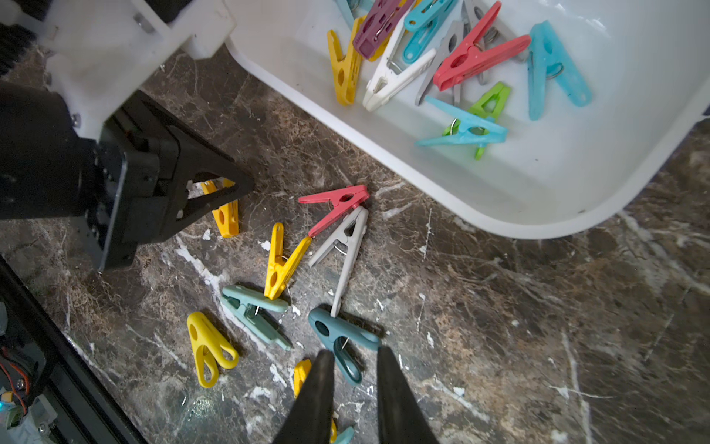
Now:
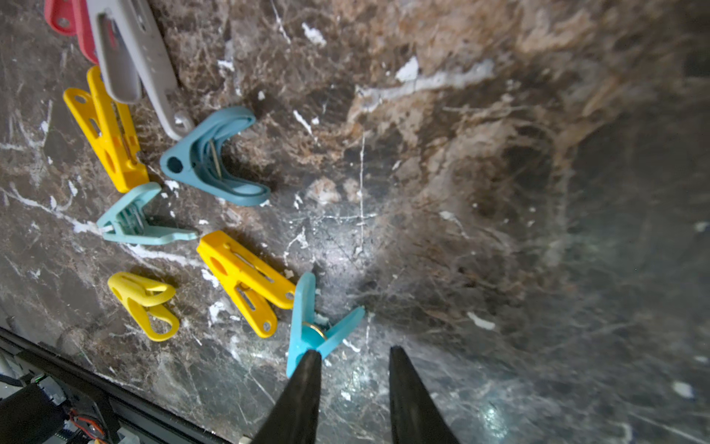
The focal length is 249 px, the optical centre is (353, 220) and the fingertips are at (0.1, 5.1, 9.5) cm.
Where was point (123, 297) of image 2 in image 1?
[199, 341]
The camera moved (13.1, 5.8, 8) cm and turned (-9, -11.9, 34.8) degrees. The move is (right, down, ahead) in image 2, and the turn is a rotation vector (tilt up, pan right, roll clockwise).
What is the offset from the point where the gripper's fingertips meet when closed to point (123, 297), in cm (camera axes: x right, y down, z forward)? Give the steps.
Same point in image 1: (199, 341)
Lens distortion: small
Without the rotation = (199, 341) rotated by (9, 11.9, -34.8) degrees = (339, 333)
Disparity in x = 339 − 123 = 216 px
Pixels from centre = 339 − 353 = -14 px
Depth = (focal length × move right − pixels from centre × move ahead) / disparity = (249 × 13.1 − (-14) × 8) / 216 = (3261.9 − (-112)) / 216 = 3373.9 / 216 = 15.6 cm
Right of the camera ≈ -14.5 cm
Down from the camera ≈ 4.5 cm
Offset = (right, down, depth) − fingertips = (-14.5, 4.5, 15.6) − (0.1, 5.1, 9.5) = (-14.6, -0.6, 6.1) cm
Would closing now pinch that exact spot? no
